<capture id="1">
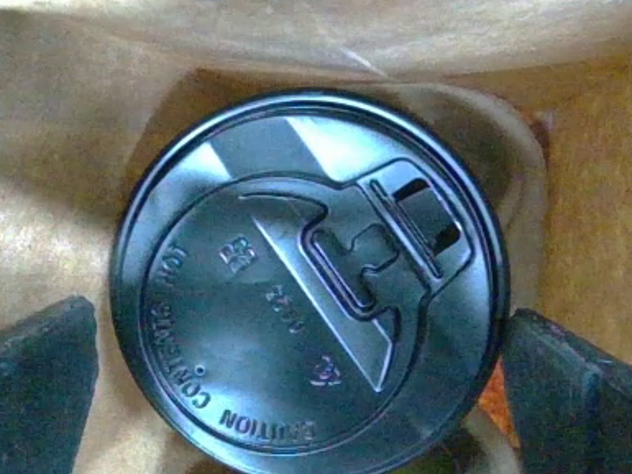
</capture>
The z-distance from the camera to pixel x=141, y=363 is 0.139 m.
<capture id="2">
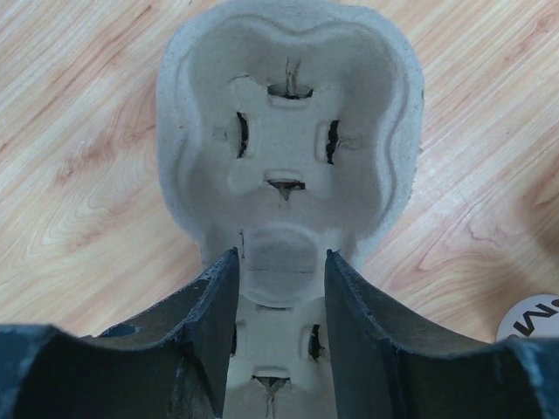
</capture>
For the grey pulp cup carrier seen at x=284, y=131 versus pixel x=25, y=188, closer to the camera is the grey pulp cup carrier seen at x=284, y=131.
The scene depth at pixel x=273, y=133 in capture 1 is 0.130 m.
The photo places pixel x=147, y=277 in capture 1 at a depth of 0.137 m.
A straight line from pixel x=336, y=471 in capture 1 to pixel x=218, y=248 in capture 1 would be 0.050 m long.
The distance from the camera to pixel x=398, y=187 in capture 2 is 0.142 m.
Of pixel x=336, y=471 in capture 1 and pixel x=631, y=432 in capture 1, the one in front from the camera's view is pixel x=631, y=432 in capture 1.
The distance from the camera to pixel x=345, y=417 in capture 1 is 0.137 m.
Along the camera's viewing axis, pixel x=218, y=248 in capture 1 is 0.135 m out.
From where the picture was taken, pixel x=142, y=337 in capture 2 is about 0.068 m away.
